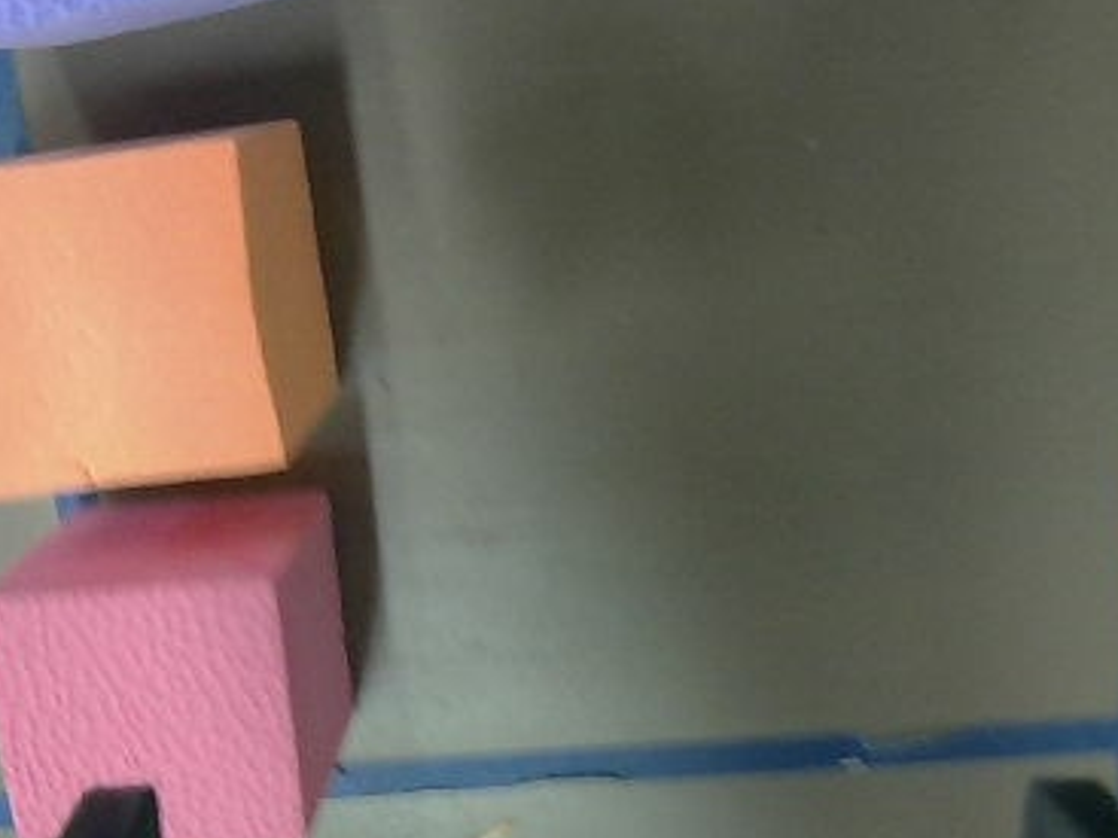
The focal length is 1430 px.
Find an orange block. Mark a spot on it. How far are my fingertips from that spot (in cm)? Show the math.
Where the fingertips would meet: at (590, 817), depth ≈ 15.9 cm
Orange block: at (129, 306), depth ≈ 25.0 cm
Ahead = object depth − fingertip depth = 25.0 − 15.9 = 9.1 cm
Right of the fingertips ≈ -7.4 cm
Down from the fingertips ≈ -6.8 cm
Total distance = √(ahead² + right² + down²) = √(9.1² + (-7.4)² + (-6.8)²) = 13.6 cm
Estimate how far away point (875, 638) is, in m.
0.33
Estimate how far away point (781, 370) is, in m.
0.31
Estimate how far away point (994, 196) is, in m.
0.29
